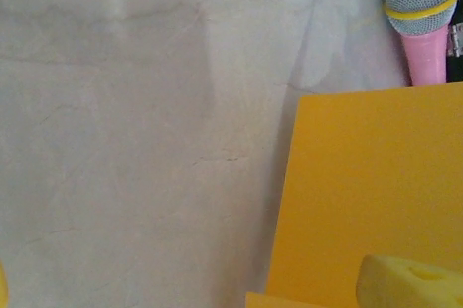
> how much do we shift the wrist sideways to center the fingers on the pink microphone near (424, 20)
Looks like 0.196 m right.
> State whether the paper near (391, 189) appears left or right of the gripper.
Confirmed: right.
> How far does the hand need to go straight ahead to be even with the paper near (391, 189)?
0.072 m ahead.
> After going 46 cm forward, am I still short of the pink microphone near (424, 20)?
No
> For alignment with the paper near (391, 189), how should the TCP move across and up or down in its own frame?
Go 0.093 m right and 0.024 m down.
